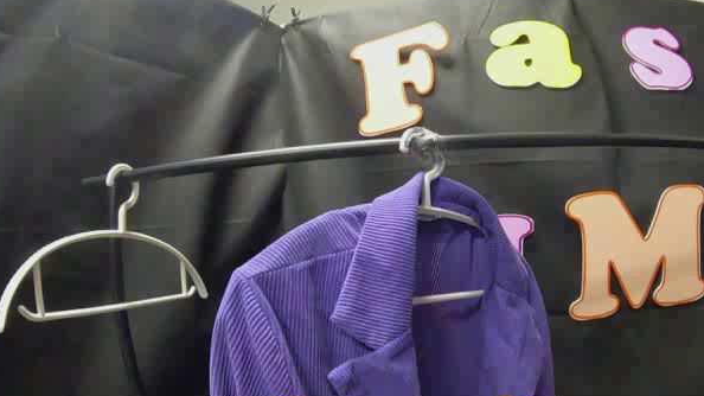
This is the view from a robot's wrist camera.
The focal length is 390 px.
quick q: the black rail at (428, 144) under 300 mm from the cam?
No.
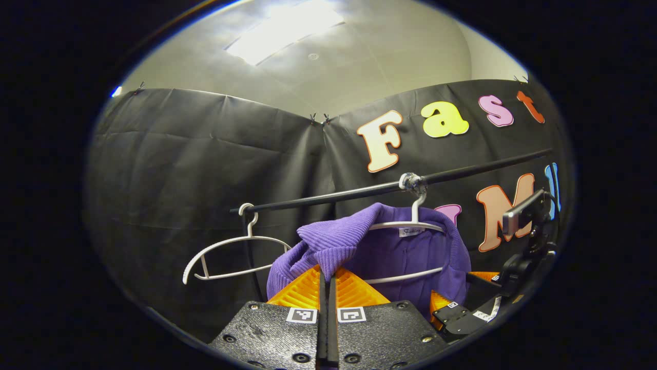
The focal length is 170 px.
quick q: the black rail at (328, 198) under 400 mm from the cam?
Yes.
